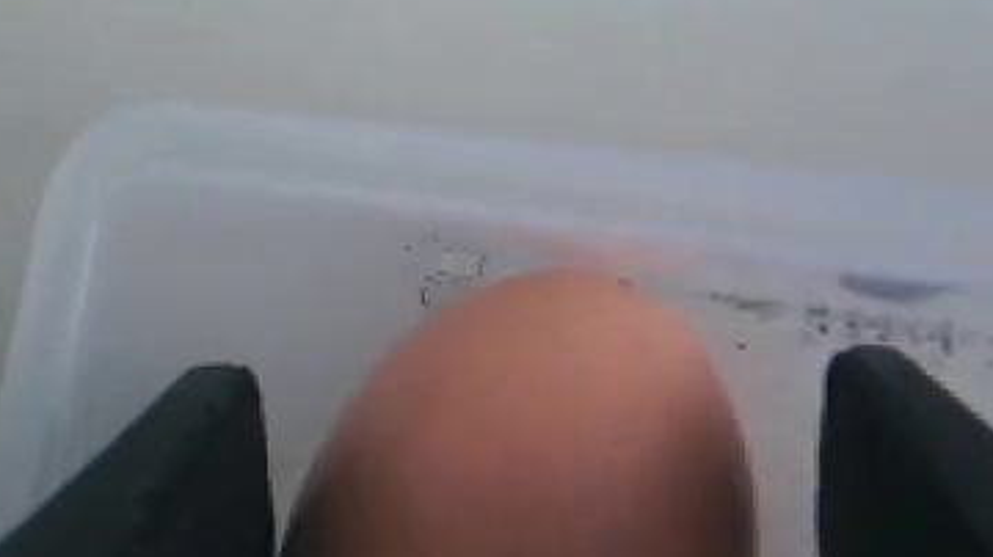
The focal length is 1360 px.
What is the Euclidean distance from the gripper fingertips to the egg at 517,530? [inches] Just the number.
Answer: 0.7
